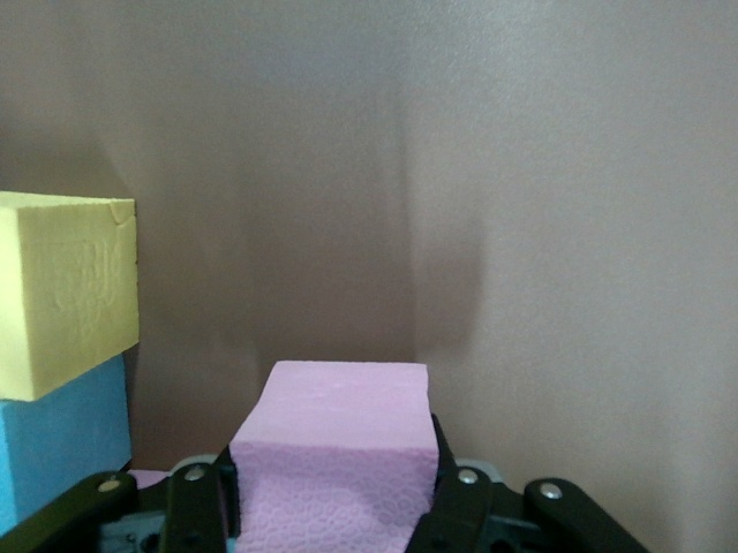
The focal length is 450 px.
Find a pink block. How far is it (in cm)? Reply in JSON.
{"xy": [334, 452], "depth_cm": 11.9}
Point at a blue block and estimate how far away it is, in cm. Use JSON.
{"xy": [65, 437], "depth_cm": 17.0}
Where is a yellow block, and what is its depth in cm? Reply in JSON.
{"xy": [67, 248], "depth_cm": 15.2}
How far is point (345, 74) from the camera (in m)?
0.17
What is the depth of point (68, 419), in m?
0.17
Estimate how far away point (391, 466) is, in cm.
11.9
